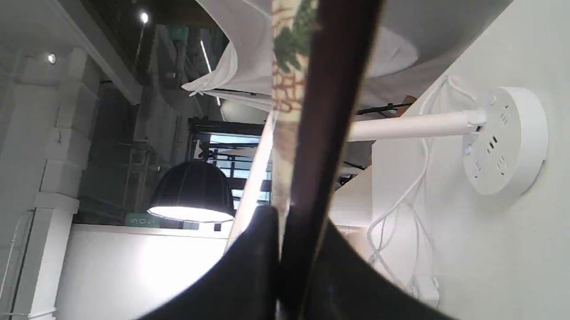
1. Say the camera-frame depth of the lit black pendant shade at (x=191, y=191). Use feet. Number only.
11.7
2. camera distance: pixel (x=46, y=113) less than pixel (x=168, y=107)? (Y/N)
Y
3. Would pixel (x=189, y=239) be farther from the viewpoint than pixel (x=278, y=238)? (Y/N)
Y
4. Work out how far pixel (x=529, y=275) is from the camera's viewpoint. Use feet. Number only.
1.6
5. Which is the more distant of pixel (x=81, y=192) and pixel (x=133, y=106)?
pixel (x=133, y=106)
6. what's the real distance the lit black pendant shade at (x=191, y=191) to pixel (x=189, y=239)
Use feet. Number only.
2.3
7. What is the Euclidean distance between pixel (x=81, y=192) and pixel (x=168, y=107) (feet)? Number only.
6.8
